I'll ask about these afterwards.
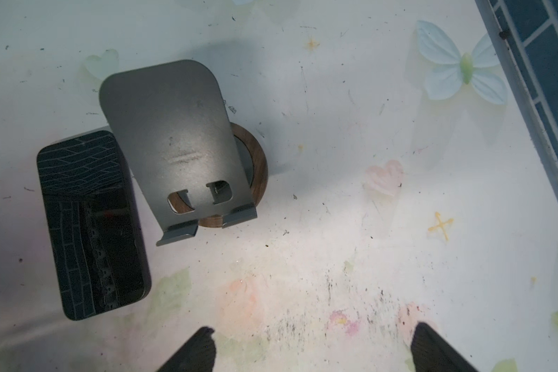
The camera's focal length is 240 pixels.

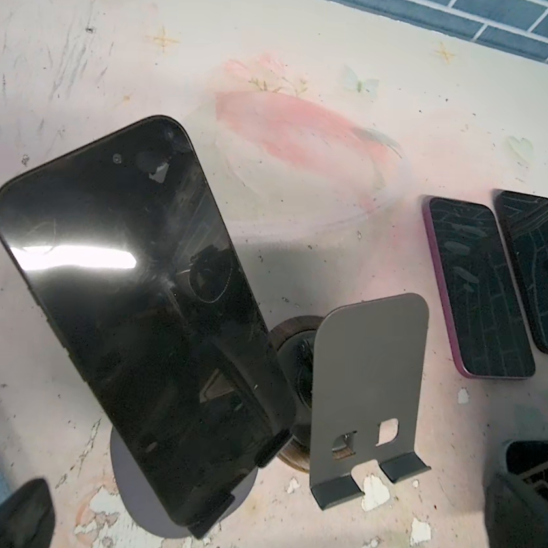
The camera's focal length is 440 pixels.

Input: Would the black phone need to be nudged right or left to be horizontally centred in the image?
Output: Right.
